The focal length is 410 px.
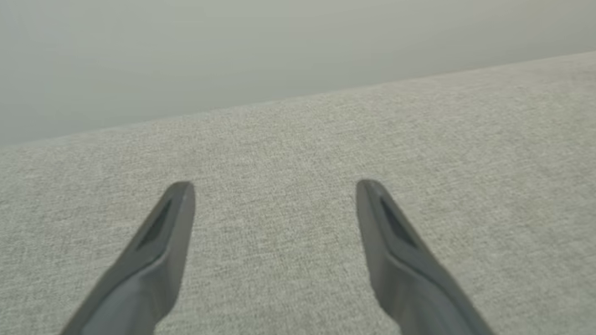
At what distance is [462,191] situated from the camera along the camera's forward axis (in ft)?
0.67

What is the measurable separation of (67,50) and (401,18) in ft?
1.34

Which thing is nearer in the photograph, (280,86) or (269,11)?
(269,11)

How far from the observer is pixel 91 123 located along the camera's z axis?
51.2 cm

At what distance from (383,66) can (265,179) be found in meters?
0.39

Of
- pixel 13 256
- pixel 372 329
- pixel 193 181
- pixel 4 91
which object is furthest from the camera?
pixel 4 91

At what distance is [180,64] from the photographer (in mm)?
494

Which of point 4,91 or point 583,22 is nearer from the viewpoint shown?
point 4,91

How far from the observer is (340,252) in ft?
0.56

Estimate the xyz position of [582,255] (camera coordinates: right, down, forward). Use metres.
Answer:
(0.111, 0.035, 0.168)

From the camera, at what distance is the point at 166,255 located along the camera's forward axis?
0.08 m

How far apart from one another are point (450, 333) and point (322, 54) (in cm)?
49.0

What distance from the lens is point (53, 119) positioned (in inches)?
19.68

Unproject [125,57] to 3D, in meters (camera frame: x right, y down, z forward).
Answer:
(-0.208, -0.134, 0.474)

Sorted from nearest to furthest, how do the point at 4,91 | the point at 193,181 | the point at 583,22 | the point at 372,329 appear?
1. the point at 372,329
2. the point at 193,181
3. the point at 4,91
4. the point at 583,22

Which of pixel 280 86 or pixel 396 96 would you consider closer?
pixel 396 96

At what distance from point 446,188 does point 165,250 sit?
16.1 cm

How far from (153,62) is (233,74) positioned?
0.329ft

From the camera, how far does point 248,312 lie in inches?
5.85

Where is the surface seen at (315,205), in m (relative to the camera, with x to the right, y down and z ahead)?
(0.009, 0.018, 0.197)

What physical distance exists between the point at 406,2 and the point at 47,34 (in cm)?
42.7

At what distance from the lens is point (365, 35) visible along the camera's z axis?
524mm

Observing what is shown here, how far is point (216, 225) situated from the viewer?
0.19 m
